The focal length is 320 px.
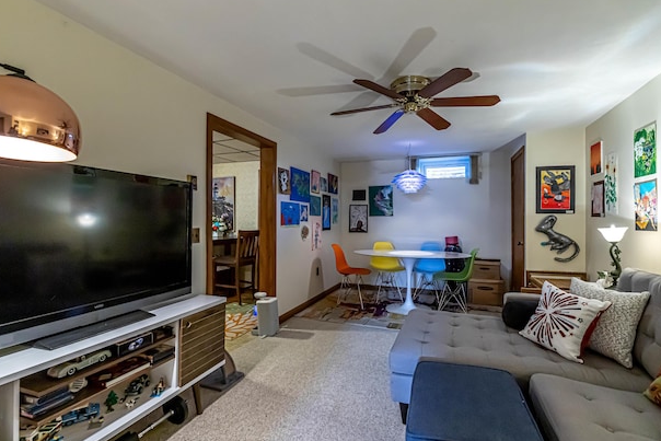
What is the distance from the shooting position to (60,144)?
3.55 ft

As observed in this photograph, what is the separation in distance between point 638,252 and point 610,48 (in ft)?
5.40

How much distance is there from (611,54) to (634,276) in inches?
55.2

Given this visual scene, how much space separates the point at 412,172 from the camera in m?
4.39

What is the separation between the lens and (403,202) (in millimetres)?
5476

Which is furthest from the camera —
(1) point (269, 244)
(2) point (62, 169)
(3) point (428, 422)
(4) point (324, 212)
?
(4) point (324, 212)

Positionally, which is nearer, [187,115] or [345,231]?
[187,115]

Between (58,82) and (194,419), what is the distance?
206cm

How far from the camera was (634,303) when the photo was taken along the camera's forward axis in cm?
171

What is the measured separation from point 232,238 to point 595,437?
5.09 metres

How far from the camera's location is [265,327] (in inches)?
129

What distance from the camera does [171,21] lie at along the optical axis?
1709 millimetres

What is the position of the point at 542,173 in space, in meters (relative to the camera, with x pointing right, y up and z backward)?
(2.51, 0.56, -3.72)

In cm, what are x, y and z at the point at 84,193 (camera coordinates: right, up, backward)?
(-117, 13, -152)

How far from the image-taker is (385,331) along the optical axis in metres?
3.48

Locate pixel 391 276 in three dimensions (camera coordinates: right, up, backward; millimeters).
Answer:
(1045, -960, -5415)

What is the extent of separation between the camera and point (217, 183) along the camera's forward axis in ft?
19.3

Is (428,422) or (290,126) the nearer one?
(428,422)

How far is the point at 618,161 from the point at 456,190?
93.7 inches

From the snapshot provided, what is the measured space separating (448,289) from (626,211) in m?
2.35

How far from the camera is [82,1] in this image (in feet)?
5.14

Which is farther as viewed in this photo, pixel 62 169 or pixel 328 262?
pixel 328 262

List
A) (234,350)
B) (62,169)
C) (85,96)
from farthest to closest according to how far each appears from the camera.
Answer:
(234,350), (85,96), (62,169)
